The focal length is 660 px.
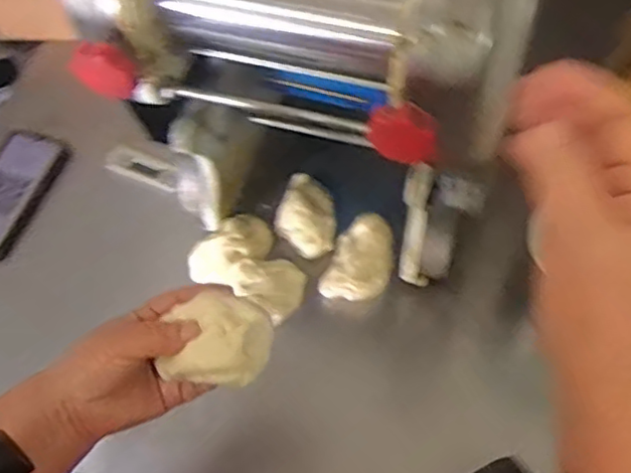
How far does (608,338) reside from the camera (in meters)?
0.26

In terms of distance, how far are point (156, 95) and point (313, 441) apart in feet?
1.68

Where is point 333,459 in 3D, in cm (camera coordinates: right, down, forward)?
(2.3, 28.5, 84.6)

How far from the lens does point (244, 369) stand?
16.90 inches

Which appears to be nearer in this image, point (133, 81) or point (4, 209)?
point (133, 81)

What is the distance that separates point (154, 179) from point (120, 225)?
0.07m

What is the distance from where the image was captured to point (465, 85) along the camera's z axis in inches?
15.78

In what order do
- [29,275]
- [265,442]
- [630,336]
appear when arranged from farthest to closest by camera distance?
1. [265,442]
2. [29,275]
3. [630,336]

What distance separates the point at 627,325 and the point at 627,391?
0.087ft

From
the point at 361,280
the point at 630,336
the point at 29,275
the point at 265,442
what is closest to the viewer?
the point at 630,336

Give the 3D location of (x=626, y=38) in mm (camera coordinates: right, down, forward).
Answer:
(321, -204, 676)

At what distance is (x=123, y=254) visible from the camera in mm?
778

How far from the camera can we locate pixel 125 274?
778 mm

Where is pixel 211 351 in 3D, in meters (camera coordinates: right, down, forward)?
(-0.066, 0.074, 0.427)

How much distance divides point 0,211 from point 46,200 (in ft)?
0.18

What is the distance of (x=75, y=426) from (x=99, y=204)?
1.266 ft

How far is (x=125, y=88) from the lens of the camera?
459 mm

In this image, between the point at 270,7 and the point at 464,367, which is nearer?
the point at 270,7

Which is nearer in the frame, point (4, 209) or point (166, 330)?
point (166, 330)

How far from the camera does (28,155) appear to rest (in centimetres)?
79.0

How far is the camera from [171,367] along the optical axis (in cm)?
44.3

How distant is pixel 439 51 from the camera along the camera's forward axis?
387 mm

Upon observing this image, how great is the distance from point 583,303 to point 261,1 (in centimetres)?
30.8
